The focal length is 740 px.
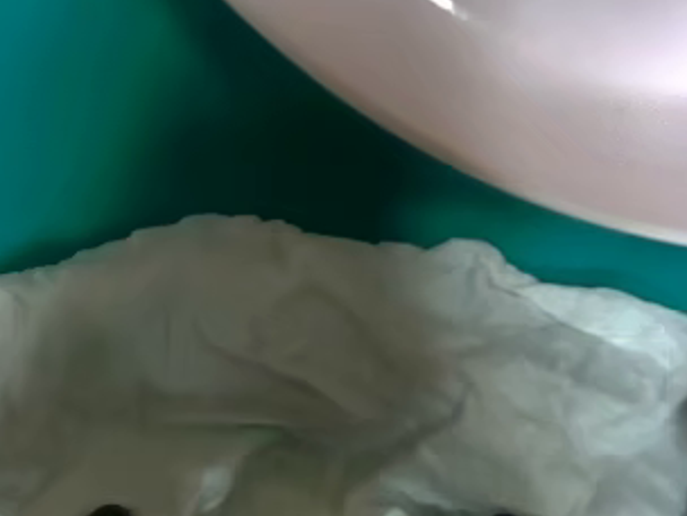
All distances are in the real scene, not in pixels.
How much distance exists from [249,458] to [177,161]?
4.2 cm

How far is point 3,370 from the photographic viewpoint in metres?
0.098

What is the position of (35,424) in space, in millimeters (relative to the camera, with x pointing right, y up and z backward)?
(-43, -23, -99)

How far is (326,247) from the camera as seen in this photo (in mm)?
98

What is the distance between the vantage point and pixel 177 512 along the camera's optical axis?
99mm

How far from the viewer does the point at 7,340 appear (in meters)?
0.098

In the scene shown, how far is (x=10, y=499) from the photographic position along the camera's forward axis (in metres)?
0.099

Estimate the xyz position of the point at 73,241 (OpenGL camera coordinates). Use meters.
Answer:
(-0.039, 0.002, -0.103)

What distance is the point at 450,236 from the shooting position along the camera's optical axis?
0.102 m

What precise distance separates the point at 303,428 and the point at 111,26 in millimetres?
59

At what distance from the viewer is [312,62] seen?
0.251ft

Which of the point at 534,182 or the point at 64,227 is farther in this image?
the point at 64,227

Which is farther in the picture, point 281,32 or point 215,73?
point 215,73

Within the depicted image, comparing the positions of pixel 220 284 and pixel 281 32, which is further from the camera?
pixel 220 284

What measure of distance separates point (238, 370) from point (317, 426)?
0.044 ft

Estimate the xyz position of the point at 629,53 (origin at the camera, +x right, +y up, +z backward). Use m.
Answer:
(0.032, 0.023, -0.085)

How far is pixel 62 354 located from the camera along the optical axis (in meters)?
0.098

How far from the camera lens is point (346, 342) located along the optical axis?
98mm

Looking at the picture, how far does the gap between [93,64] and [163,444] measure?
5.2 centimetres

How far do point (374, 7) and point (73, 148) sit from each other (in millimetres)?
47
